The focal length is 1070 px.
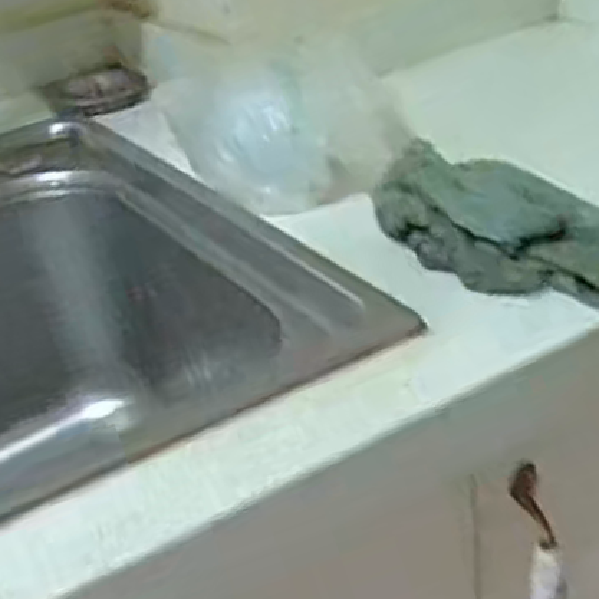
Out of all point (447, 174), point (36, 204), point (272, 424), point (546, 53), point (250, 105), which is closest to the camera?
point (272, 424)

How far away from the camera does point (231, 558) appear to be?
61.4cm

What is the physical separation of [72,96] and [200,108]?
26.5cm

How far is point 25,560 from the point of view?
0.401 meters

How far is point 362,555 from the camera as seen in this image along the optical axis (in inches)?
25.28

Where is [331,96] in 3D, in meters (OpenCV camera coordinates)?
(0.019, -0.121, 0.644)

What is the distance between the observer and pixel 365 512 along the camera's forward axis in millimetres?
642

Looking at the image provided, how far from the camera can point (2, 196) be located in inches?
28.85

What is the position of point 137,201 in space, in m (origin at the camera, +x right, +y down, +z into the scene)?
(-0.104, -0.063, 0.691)

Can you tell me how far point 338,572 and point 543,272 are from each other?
0.768 ft

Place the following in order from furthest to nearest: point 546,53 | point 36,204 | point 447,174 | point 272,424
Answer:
point 546,53 → point 36,204 → point 447,174 → point 272,424

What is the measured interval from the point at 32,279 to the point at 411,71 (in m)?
0.364

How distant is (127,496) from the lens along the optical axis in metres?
0.428

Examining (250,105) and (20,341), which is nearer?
(250,105)

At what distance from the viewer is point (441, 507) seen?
648mm

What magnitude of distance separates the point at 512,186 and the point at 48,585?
296 millimetres

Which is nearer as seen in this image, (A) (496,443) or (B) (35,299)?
(A) (496,443)

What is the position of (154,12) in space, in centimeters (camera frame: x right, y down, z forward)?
(-11.7, -23.2, 87.6)

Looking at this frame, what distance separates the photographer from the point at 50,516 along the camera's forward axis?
0.422m

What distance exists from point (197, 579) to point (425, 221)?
9.50 inches

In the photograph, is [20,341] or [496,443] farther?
[20,341]

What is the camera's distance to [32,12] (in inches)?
35.15

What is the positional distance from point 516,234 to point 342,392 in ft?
0.419
